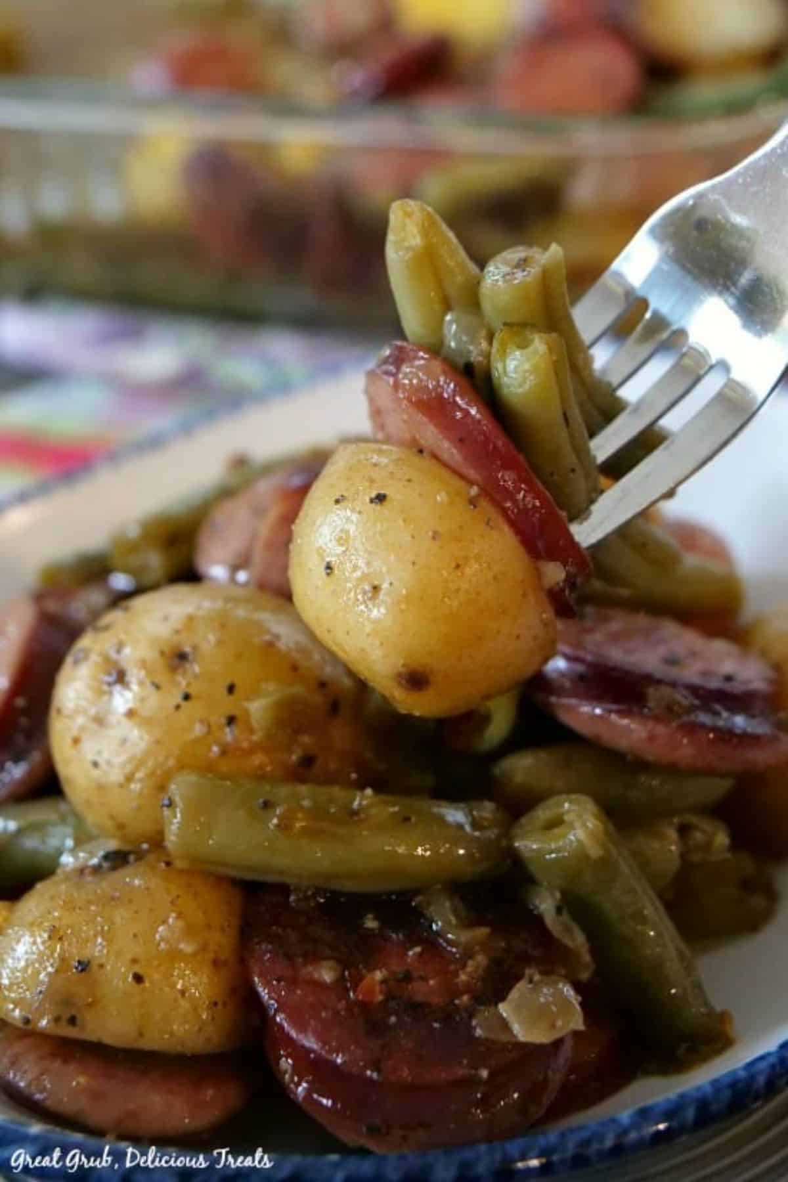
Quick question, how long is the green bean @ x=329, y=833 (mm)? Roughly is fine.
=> About 40 millimetres.
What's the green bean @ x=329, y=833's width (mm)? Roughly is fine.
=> About 12 millimetres.
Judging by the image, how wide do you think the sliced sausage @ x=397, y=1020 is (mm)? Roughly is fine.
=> About 32 millimetres.
